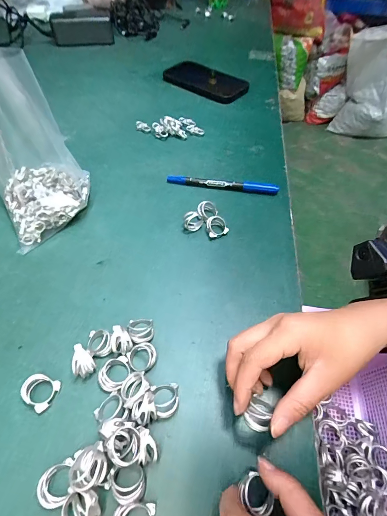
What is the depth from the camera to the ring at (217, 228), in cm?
33.7
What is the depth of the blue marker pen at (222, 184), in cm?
38.3
